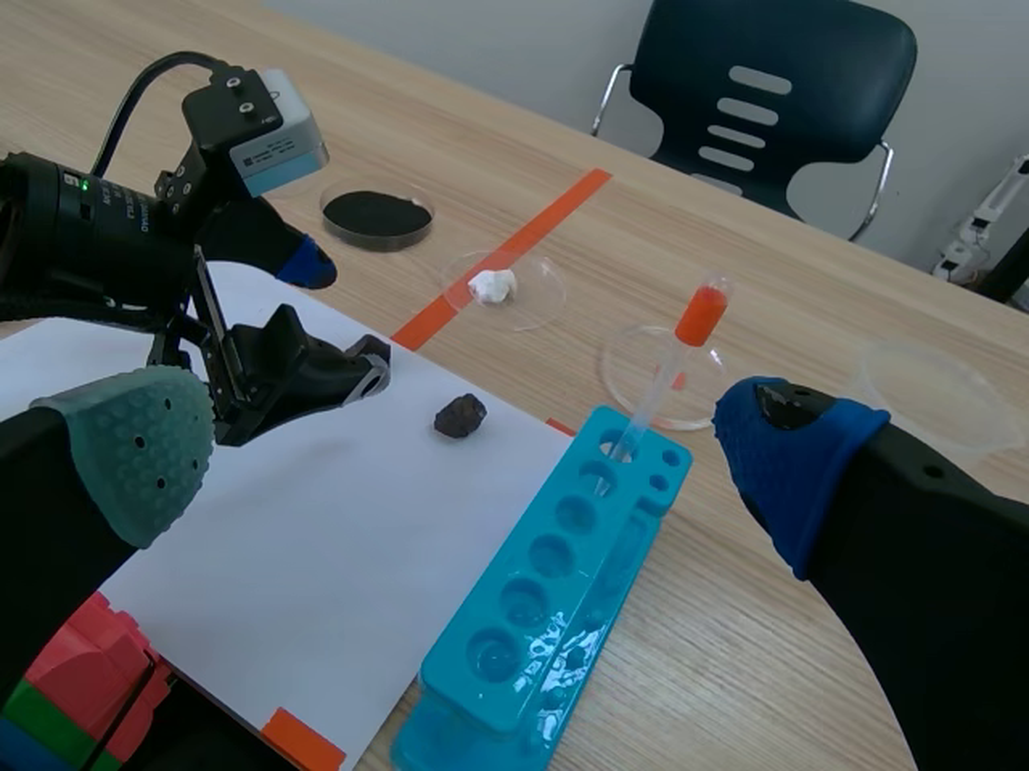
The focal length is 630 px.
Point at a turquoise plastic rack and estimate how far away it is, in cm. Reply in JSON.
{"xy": [539, 689], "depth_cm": 21.1}
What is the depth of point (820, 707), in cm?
29.3
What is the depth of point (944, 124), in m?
1.527
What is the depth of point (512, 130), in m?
0.642
